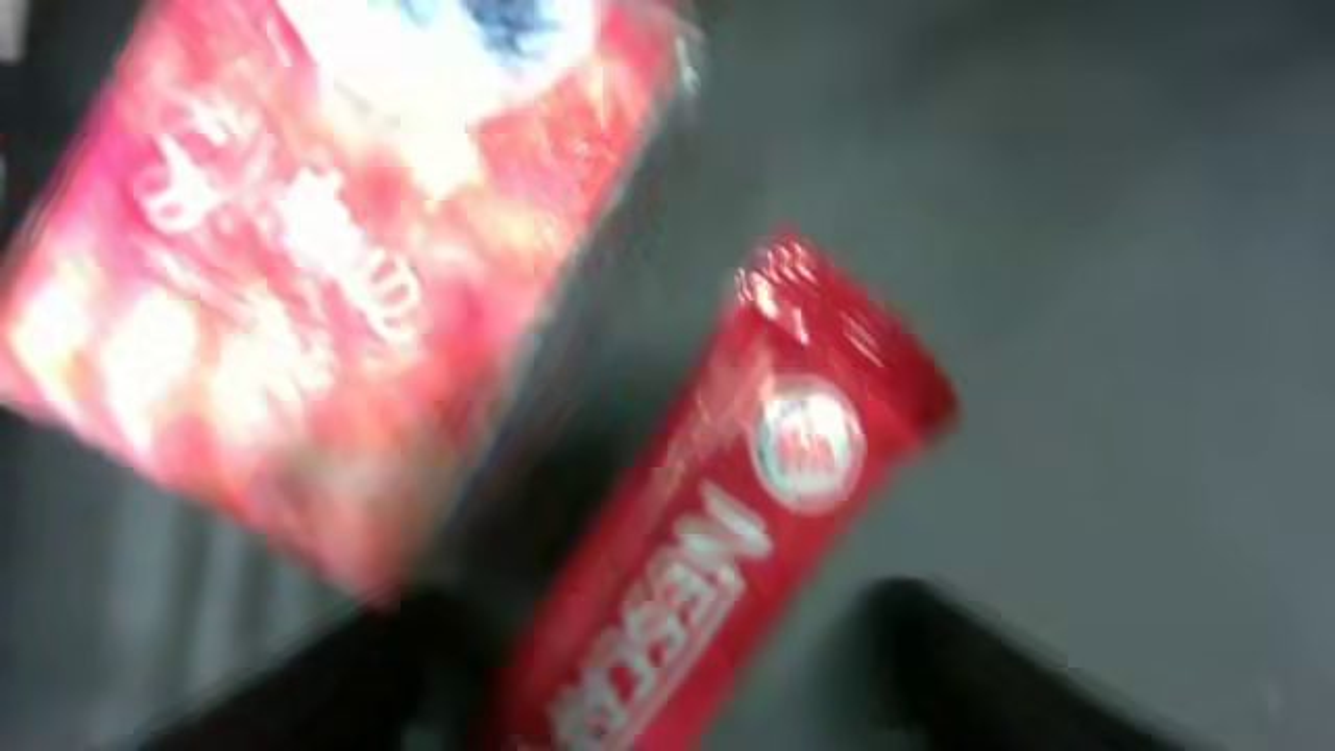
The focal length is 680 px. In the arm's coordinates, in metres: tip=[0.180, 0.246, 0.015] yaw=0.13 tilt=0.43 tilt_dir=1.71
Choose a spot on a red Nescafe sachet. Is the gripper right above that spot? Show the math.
Red Nescafe sachet: pixel (718, 545)
Where the gripper would land: (663, 616)
Error right in the image ≈ 0.007 m
Error up in the image ≈ 0.015 m
Image right, in the arm's axes = (cos(yaw), sin(yaw)) = (cos(0.13), sin(0.13)) = (0.992, 0.130)
Image up, in the arm's axes = (-sin(yaw), cos(yaw)) = (-0.130, 0.992)
Move = error right × image right + error up × image up = 0.007 × (0.992, 0.130) + 0.015 × (-0.130, 0.992) = (0.005, 0.016) m
Goal = tip + move = (0.180, 0.246) + (0.005, 0.016) = (0.185, 0.262) m
Length of the move = √(0.005² + 0.016²) = 0.017 m
Lined up (within 0.02 m)? 0.017 < 0.02, so yes
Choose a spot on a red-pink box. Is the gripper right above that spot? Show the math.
Red-pink box: pixel (334, 249)
Where the gripper would land: (663, 616)
Error right in the image ≈ -0.035 m
Error up in the image ≈ 0.047 m
Image right, in the arm's axes = (cos(yaw), sin(yaw)) = (cos(0.13), sin(0.13)) = (0.992, 0.130)
Image up, in the arm's axes = (-sin(yaw), cos(yaw)) = (-0.130, 0.992)
Move = error right × image right + error up × image up = -0.035 × (0.992, 0.130) + 0.047 × (-0.130, 0.992) = (-0.041, 0.042) m
Goal = tip + move = (0.180, 0.246) + (-0.041, 0.042) = (0.139, 0.288) m
Length of the move = √((-0.041)² + 0.042²) = 0.059 m
Lined up (within 0.02 m)? 0.059 ≥ 0.02, so no
